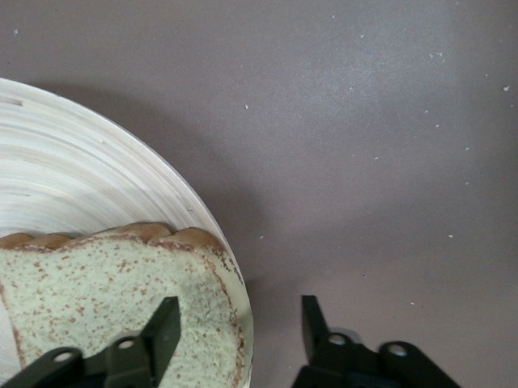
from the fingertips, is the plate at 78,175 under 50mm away no
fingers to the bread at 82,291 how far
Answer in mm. 91
